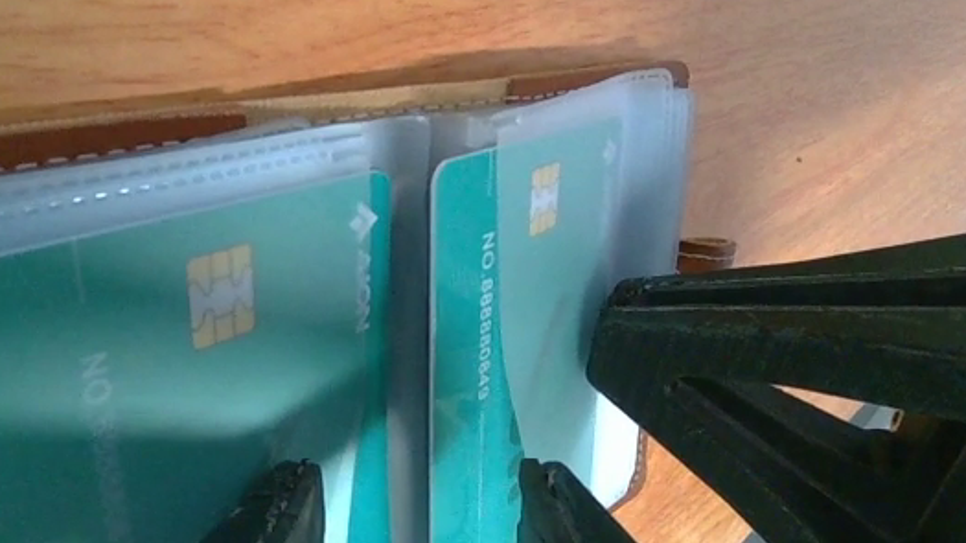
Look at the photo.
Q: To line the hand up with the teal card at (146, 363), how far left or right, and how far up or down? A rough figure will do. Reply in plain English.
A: Translate 28mm to the left and 29mm up.
